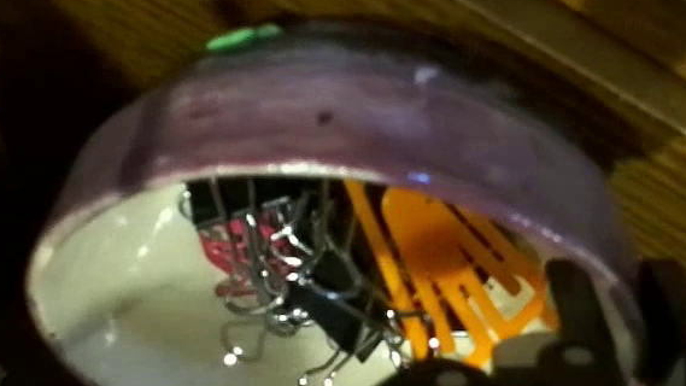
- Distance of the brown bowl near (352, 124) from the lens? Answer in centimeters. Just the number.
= 13.2
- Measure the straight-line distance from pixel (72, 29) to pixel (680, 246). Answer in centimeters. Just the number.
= 13.3
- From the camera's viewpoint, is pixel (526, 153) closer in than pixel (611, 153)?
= Yes.
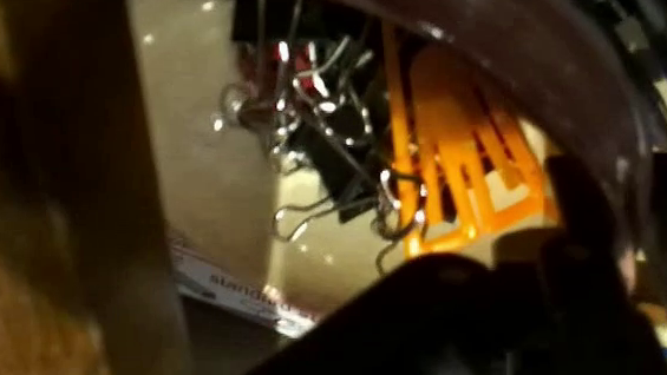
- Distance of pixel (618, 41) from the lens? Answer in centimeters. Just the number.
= 15.4
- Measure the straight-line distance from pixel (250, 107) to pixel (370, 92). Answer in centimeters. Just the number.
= 2.7
